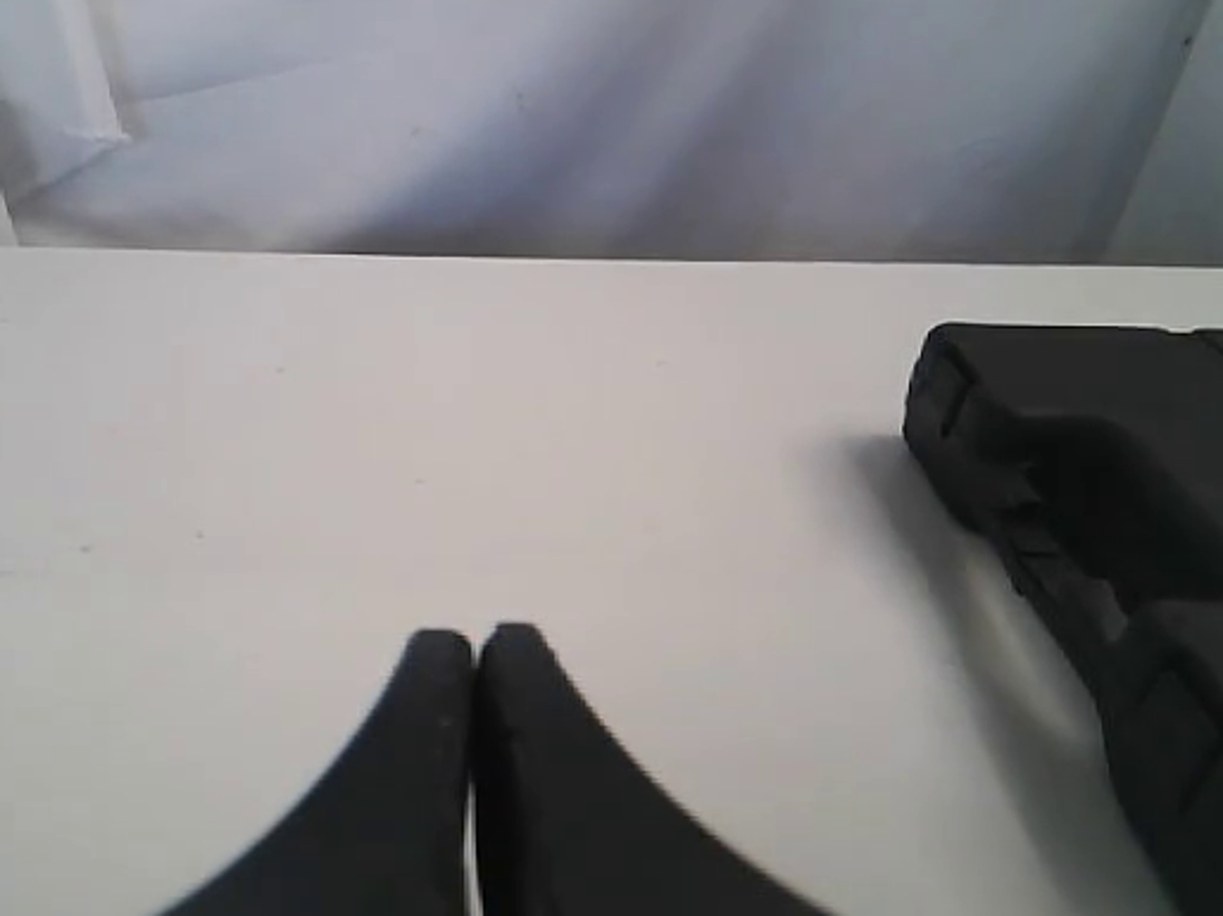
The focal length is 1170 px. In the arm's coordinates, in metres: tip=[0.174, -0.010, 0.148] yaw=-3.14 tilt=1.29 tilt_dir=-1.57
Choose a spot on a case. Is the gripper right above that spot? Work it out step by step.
Case: at (1102, 522)
Going straight down, the gripper lands: below the picture
Offset right in the picture ≈ 0.222 m
Offset up in the picture ≈ 0.239 m
Picture right, in the arm's axes = (cos(yaw), sin(yaw)) = (cos(-3.14), sin(-3.14)) = (-1.000, -0.002)
Picture up, in the arm's axes = (-sin(yaw), cos(yaw)) = (0.002, -1.000)
Move = offset right × picture right + offset up × picture up = 0.222 × (-1.000, -0.002) + 0.239 × (0.002, -1.000) = (-0.222, -0.239) m
Goal = tip + move = (0.174, -0.010) + (-0.222, -0.239) = (-0.048, -0.249) m
Distance to move = √((-0.222)² + (-0.239)²) = 0.326 m
Lined up (within 0.02 m)? 0.326 ≥ 0.02, so no
